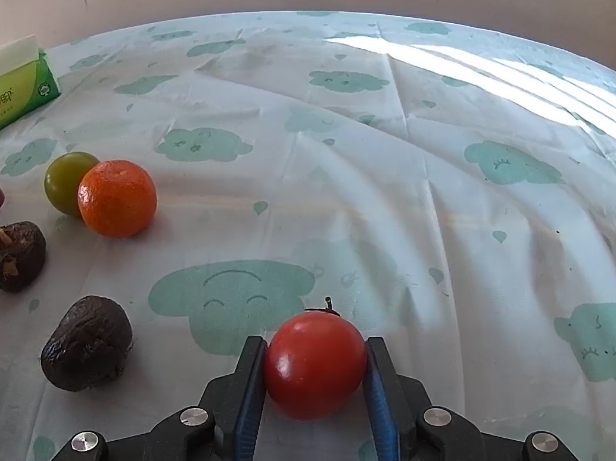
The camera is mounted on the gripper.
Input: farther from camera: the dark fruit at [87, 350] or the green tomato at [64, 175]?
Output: the green tomato
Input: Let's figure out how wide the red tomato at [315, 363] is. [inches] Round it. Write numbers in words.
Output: one inch
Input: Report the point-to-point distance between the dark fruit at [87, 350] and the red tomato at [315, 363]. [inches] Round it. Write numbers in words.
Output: three inches
